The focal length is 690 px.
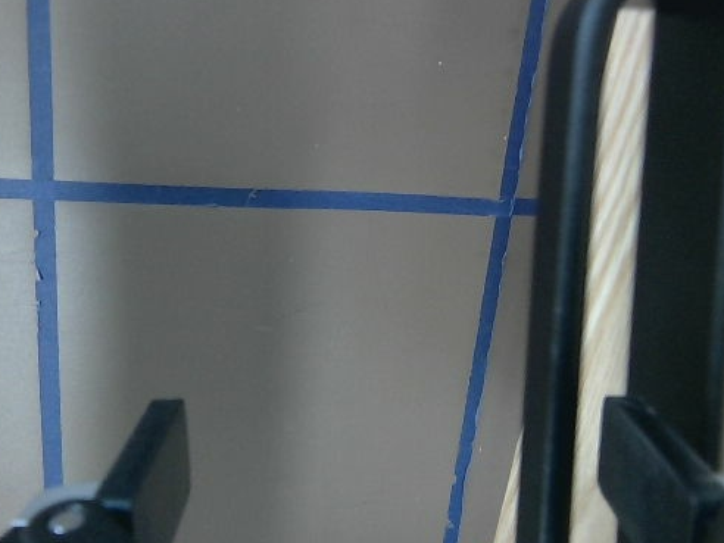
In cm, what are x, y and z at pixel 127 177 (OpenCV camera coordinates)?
(-11.2, -4.5, 32.3)

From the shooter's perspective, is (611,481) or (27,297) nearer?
(611,481)

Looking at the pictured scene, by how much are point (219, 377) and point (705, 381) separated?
0.277 m

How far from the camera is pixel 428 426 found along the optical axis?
40.8 cm

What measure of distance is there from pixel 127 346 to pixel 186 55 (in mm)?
149

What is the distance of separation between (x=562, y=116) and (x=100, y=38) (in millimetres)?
246

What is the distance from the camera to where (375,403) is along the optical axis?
395mm

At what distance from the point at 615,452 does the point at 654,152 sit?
0.201 ft

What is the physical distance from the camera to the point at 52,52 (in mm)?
298

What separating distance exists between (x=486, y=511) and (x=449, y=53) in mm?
279

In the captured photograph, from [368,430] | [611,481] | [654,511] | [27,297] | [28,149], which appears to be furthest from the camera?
[368,430]

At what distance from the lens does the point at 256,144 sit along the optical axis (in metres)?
0.331

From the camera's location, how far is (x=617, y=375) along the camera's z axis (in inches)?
6.47

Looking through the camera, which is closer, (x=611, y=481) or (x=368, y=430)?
(x=611, y=481)

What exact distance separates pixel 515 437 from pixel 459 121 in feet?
0.647

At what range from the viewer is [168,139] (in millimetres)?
321

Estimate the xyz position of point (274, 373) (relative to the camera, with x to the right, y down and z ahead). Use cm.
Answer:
(-4.8, 5.5, 37.5)

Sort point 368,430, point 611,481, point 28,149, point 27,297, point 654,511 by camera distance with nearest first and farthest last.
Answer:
point 654,511
point 611,481
point 28,149
point 27,297
point 368,430

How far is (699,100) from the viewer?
0.131 m

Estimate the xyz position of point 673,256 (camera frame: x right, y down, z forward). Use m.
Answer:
(0.063, -0.003, 0.140)

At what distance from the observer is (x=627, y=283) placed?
0.160 m

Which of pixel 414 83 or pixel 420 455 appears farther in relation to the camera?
pixel 420 455

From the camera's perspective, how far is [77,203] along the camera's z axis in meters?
0.323
